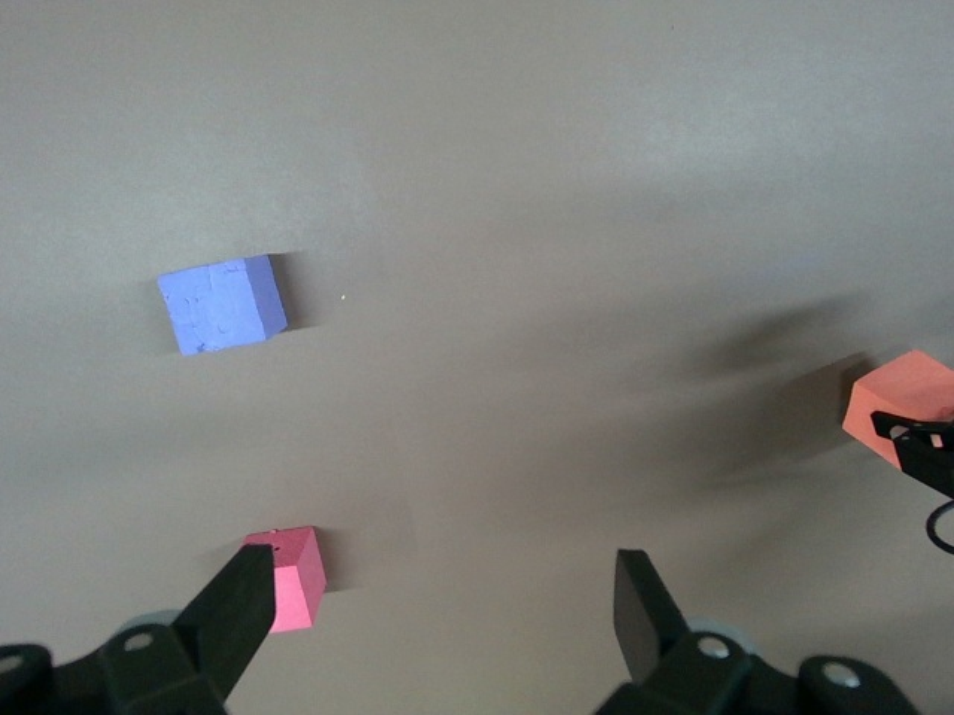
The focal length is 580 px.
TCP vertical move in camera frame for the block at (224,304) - up
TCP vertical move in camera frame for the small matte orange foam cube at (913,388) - up
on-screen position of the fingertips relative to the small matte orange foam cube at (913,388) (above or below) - below
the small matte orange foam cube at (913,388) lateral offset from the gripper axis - right by 34.5cm
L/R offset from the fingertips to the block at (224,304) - left by 16.9cm
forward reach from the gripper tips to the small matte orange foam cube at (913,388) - 28.5cm
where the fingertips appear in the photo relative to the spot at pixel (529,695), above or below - above
